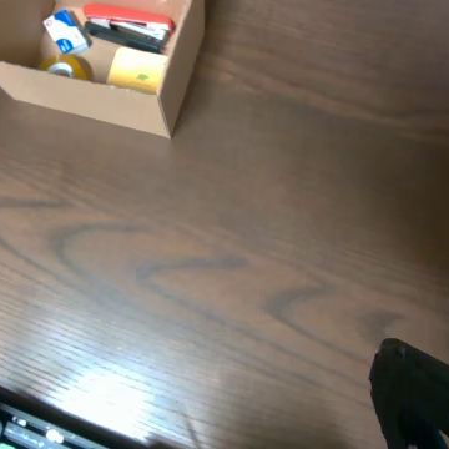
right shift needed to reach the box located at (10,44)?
No
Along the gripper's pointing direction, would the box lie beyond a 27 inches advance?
No
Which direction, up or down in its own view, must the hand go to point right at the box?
Up
